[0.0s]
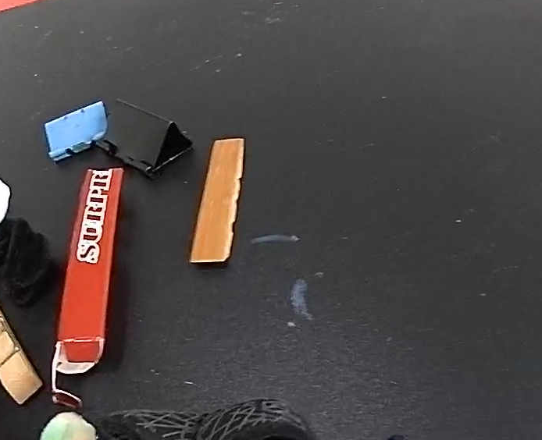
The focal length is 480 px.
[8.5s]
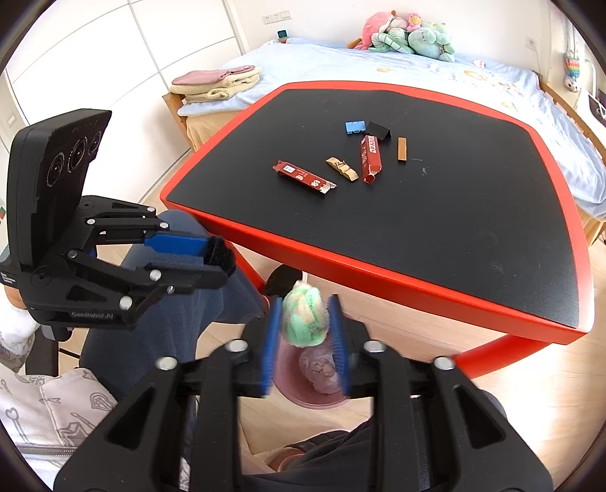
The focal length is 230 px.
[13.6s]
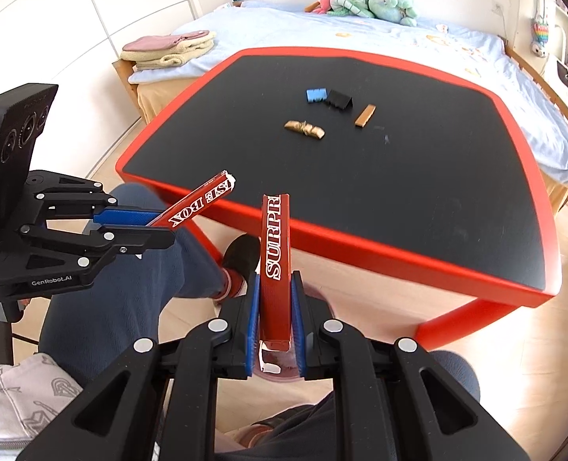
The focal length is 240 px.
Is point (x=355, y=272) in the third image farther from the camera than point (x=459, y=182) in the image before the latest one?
Yes.
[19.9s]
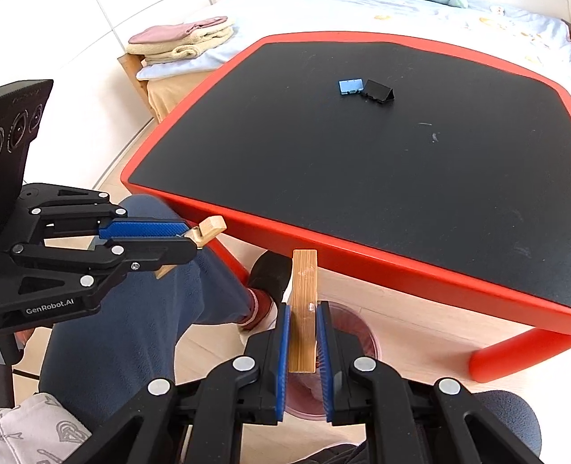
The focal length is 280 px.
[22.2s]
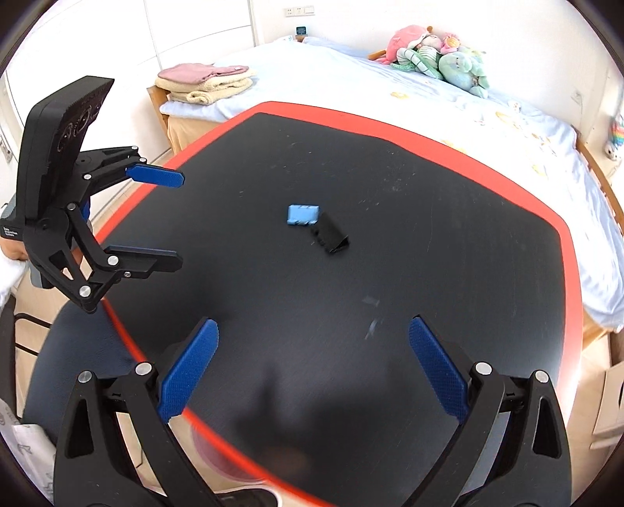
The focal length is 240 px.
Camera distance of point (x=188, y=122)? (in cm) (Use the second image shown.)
92.4
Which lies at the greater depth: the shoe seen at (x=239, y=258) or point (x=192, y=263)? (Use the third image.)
shoe seen at (x=239, y=258)
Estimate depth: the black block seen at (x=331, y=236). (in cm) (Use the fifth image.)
24.4
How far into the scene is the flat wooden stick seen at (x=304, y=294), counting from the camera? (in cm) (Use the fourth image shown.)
12.3
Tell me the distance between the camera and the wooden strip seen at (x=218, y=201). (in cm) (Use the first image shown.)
17.5
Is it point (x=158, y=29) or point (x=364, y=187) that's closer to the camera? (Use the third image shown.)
point (x=364, y=187)
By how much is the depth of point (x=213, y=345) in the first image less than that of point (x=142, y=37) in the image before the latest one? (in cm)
60.2
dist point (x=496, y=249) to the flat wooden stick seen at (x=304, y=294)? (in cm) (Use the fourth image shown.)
17.7
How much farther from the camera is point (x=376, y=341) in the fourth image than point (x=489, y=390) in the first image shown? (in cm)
27.5
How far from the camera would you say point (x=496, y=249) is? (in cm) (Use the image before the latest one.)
18.0
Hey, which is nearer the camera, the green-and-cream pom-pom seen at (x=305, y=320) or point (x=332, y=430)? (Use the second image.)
green-and-cream pom-pom seen at (x=305, y=320)
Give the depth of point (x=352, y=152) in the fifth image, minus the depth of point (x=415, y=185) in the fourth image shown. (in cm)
9.7
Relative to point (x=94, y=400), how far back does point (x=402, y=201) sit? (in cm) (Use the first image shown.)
3.0
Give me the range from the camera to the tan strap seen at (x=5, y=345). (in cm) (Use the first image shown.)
14.9
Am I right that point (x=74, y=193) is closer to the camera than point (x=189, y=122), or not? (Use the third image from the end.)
Yes.
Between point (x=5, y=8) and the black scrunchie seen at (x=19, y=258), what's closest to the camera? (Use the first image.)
black scrunchie seen at (x=19, y=258)
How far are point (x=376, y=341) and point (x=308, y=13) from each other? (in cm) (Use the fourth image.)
113.2
